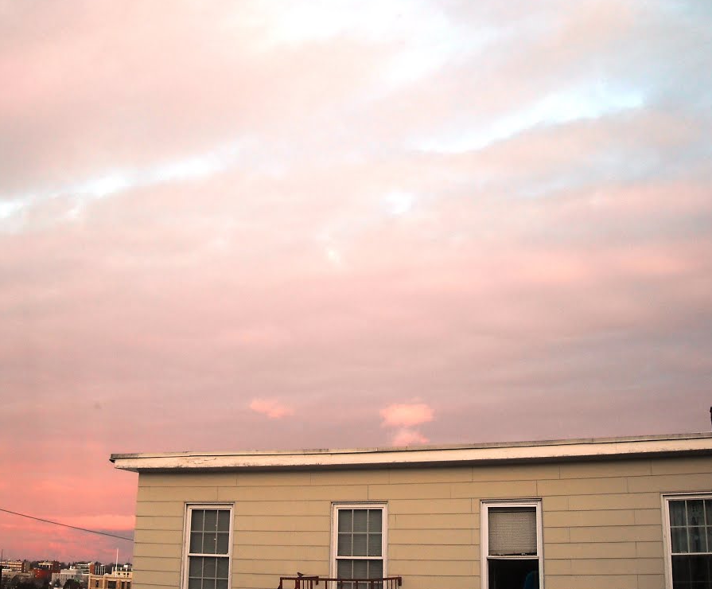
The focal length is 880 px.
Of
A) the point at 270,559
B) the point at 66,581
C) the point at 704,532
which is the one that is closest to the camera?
the point at 704,532

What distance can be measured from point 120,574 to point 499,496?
39964mm

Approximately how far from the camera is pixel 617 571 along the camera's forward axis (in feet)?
38.5

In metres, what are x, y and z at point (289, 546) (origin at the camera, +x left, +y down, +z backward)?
(1.02, 3.85, -13.52)

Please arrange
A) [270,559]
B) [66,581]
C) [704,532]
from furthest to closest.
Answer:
[66,581] → [270,559] → [704,532]

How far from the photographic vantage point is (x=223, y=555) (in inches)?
545

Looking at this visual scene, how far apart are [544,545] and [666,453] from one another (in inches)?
82.0

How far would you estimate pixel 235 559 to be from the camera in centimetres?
1372

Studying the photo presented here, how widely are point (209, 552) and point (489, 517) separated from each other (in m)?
4.50

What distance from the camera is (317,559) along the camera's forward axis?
13286 millimetres

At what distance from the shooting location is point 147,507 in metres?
14.5

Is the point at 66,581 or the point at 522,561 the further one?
the point at 66,581

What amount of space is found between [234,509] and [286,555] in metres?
1.16

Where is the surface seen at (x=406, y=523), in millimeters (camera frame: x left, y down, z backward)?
(-735, 3361, -12980)

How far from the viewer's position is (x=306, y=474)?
13.7m

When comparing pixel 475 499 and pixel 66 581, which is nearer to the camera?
pixel 475 499

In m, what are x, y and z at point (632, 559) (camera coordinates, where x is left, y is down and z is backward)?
(-3.67, 3.51, -11.72)

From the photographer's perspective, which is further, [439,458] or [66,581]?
[66,581]

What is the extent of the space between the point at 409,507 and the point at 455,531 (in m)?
0.77

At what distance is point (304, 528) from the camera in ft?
44.3

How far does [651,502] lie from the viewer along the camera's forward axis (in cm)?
1180

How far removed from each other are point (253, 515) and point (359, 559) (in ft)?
6.19

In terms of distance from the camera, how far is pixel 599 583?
11786 millimetres
